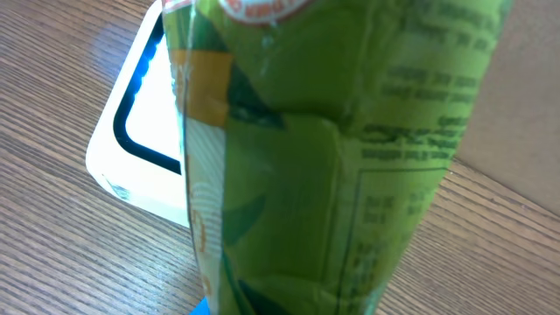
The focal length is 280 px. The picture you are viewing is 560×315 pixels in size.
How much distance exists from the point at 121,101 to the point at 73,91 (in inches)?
4.12

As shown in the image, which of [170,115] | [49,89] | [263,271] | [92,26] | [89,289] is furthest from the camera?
[92,26]

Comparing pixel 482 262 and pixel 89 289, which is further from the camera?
pixel 482 262

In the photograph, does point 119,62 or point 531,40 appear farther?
point 119,62

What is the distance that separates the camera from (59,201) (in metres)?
0.190

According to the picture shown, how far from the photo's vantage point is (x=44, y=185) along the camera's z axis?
191 millimetres

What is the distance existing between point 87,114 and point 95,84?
25mm

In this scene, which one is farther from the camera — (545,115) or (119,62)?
(119,62)

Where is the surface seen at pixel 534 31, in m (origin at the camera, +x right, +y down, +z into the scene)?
(0.139, -0.068, 0.153)

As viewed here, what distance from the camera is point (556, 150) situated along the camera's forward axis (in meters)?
0.211

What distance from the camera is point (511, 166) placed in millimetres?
245

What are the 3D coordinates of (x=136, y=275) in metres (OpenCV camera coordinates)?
(-0.093, 0.079, 0.187)

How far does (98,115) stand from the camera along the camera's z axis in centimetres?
21.1

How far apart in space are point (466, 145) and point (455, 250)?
9.2cm

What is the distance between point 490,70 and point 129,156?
0.224m

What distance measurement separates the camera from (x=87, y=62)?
221 mm

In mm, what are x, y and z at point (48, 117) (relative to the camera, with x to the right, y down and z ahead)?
(-166, -28, 204)

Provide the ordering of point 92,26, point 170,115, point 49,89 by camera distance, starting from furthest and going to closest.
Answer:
point 92,26 > point 49,89 > point 170,115

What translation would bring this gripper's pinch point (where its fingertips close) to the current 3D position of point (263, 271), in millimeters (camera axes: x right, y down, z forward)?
(-2, -13, -42)

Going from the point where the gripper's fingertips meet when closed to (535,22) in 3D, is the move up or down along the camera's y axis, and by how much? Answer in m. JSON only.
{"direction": "up", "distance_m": 0.106}

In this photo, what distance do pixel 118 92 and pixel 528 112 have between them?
26.0cm

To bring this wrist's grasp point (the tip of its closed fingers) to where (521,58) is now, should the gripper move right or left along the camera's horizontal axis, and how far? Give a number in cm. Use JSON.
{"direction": "right", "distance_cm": 14.6}

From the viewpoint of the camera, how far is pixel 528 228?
257 millimetres

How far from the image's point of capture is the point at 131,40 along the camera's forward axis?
0.234 meters

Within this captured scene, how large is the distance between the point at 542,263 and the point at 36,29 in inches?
18.44

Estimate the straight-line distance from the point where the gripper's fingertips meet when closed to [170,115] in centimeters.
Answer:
9.5

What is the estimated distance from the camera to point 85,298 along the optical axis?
17.8 cm
